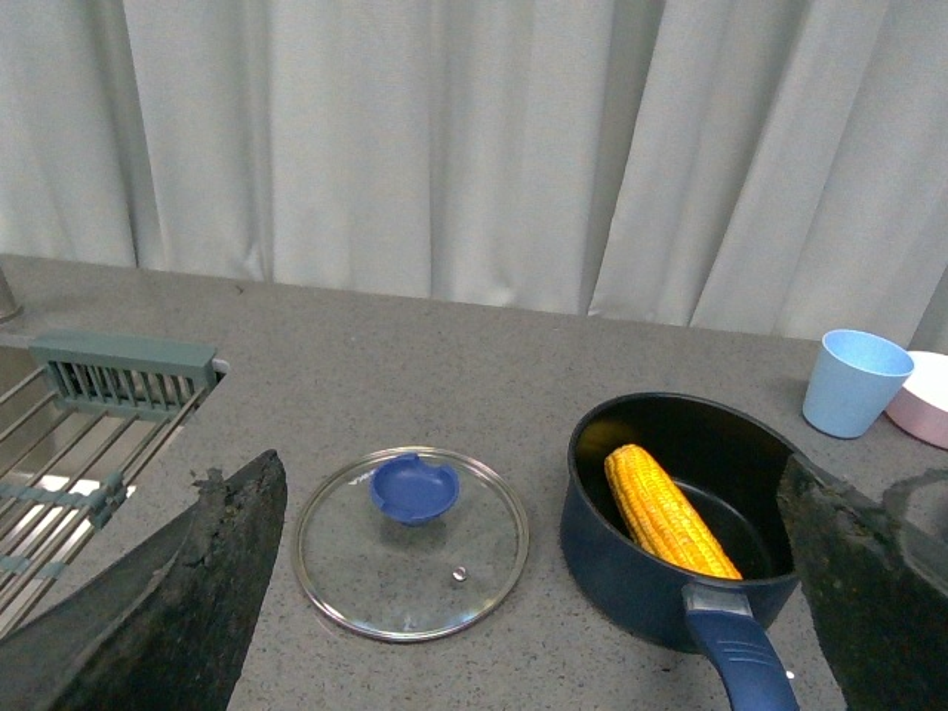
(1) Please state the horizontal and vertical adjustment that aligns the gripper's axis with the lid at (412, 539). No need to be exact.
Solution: left 54 millimetres; down 255 millimetres
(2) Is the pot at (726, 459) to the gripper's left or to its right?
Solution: right
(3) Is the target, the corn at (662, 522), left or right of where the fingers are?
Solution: right
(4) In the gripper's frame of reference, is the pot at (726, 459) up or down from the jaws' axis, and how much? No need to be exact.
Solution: down 222 millimetres
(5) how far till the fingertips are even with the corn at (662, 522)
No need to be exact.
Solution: 200 millimetres
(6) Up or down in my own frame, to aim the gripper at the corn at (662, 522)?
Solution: down
